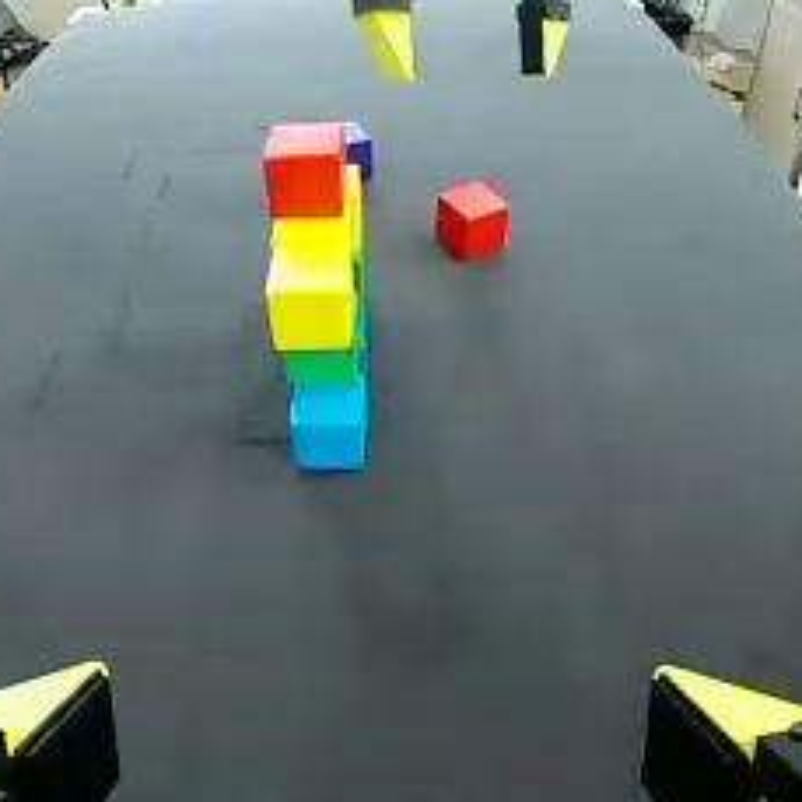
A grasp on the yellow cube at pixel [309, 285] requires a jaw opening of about 0.033m.
